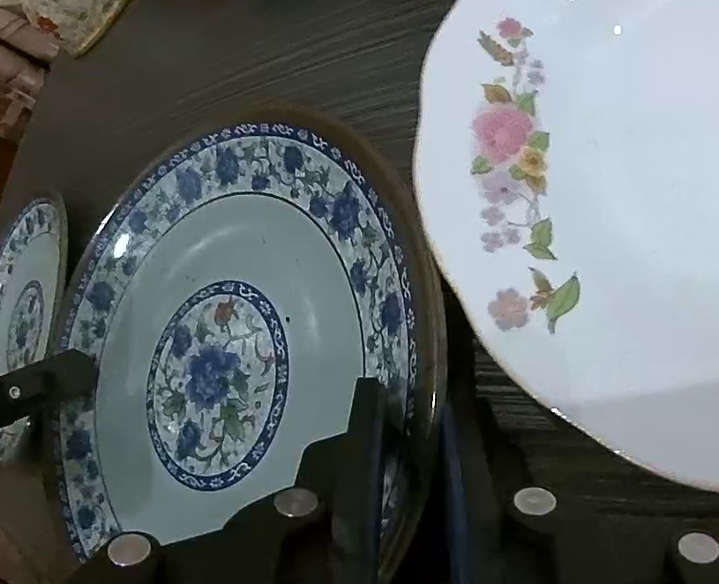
Q1. Depth check: is point (231, 180) in front of point (699, 520) from the camera's point of view?
A1. No.

Q2. Point (623, 2) vs point (265, 243), which is nearer the lens?
A2. point (623, 2)

Q3. I want the one farther from the camera, point (116, 479) or point (683, 327).
A3. point (116, 479)

Q4. In three-dimensional space, how far apart are point (116, 479) and point (699, 520)? Give it in cm. Just the number.
A4. 19.1

Q5. Need depth of point (35, 245) from the camera. Give it in cm. Just the number.
A5. 34.8

Q6. What's the length of the vector from point (623, 2) to point (231, 180)? Give it in cm. Just the number.
A6. 14.7

